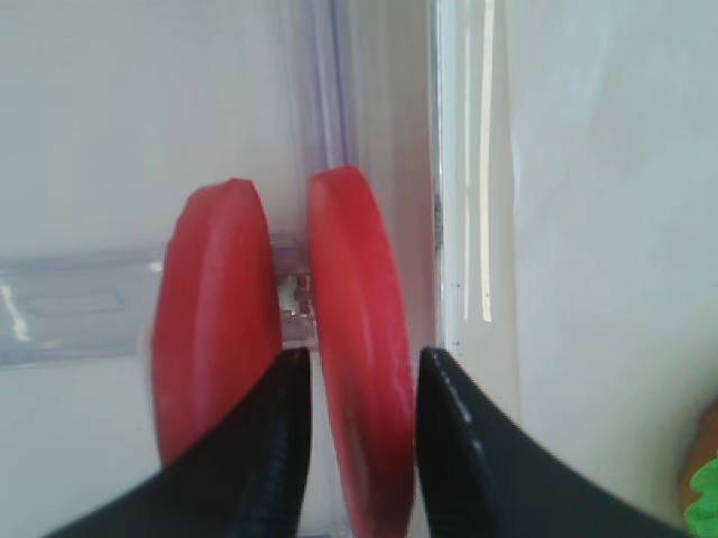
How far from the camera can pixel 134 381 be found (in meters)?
0.18

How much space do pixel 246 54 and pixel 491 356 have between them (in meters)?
0.12

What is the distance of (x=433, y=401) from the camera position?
0.321ft

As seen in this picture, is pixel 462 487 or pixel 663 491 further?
pixel 663 491

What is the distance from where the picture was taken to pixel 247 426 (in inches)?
3.31

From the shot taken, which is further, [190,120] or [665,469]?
[665,469]

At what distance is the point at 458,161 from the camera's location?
0.16m

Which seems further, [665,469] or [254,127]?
[665,469]

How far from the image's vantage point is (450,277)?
0.564 ft

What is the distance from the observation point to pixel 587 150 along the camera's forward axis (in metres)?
0.16

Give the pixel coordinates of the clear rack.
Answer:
[67, 308]

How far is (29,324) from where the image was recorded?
6.84 inches

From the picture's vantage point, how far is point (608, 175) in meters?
0.16

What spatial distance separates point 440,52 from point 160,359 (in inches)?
4.30

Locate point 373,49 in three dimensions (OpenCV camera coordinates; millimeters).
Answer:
(3, -53, 151)

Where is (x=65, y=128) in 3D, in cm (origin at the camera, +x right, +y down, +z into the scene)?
(-8.3, -3.3, 15.6)

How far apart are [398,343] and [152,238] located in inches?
4.17

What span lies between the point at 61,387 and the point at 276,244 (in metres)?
0.09
